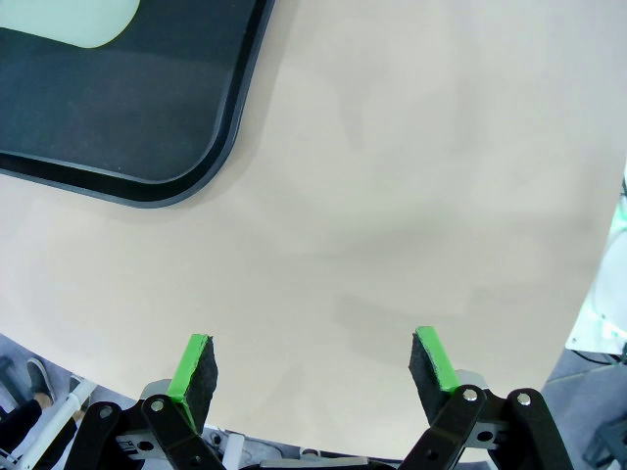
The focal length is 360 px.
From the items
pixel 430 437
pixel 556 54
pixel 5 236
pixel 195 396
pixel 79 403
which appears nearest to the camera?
pixel 430 437

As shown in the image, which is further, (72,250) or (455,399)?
(72,250)

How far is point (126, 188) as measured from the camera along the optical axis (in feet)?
0.673

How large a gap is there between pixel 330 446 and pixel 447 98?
0.898 feet

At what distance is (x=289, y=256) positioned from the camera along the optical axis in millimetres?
222

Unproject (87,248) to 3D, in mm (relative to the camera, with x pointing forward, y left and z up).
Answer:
(220, 162, -5)

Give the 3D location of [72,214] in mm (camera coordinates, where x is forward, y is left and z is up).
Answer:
(215, 173, 19)

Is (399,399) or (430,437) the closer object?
(430,437)

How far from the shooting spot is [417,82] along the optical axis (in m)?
0.199

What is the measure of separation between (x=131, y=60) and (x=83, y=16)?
53 millimetres

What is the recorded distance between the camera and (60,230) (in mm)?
217

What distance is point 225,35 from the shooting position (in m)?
0.190

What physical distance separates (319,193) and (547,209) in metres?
0.164

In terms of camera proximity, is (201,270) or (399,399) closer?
(201,270)

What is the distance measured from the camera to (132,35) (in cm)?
18.7

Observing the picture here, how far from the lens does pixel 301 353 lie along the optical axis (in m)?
0.237

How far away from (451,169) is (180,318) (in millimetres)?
206

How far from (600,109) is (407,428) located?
30.1 cm

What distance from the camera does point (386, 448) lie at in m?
0.258

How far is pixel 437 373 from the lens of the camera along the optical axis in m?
0.101

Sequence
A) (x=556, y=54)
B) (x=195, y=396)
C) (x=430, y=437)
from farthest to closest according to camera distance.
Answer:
(x=556, y=54) > (x=195, y=396) > (x=430, y=437)

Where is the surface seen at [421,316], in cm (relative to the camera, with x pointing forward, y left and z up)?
(23.1, -7.5, -5.2)

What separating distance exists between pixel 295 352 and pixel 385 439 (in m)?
0.113
